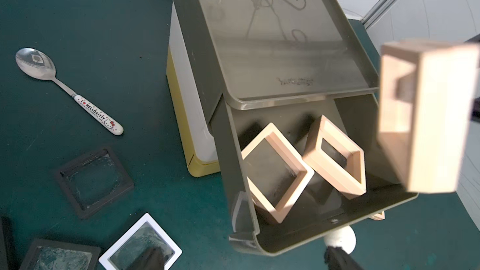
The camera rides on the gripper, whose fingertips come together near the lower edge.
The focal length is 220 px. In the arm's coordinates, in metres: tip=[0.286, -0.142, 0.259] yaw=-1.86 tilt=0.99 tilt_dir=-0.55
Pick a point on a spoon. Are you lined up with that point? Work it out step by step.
Spoon: at (35, 62)
Going straight down, the gripper lands at: (180, 257)
Error right in the image ≈ -0.231 m
Error up in the image ≈ 0.232 m
Image right, in the arm's axes = (cos(yaw), sin(yaw)) = (cos(-1.86), sin(-1.86)) = (-0.285, -0.958)
Image up, in the arm's axes = (-sin(yaw), cos(yaw)) = (0.958, -0.285)
Move = error right × image right + error up × image up = -0.231 × (-0.285, -0.958) + 0.232 × (0.958, -0.285) = (0.288, 0.155) m
Goal = tip + move = (0.286, -0.142) + (0.288, 0.155) = (0.574, 0.013) m
Length of the move = √(0.288² + 0.155²) = 0.327 m
Lined up (within 0.02 m)? 0.327 ≥ 0.02, so no
